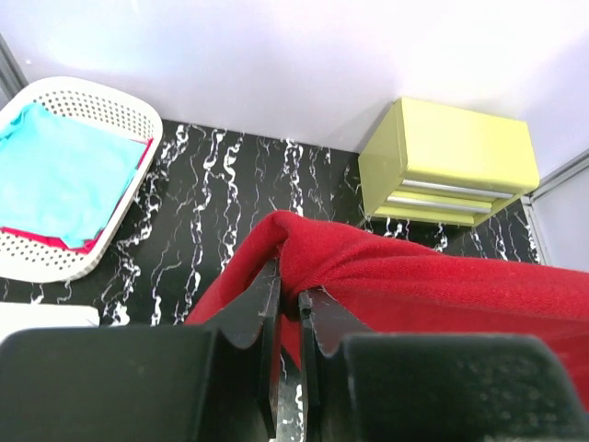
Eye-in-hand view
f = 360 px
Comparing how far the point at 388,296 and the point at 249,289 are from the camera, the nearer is the point at 249,289.
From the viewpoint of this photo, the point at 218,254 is 64.5 centimetres away.
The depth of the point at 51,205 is 57.6 centimetres.
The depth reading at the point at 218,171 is 72.2 centimetres.
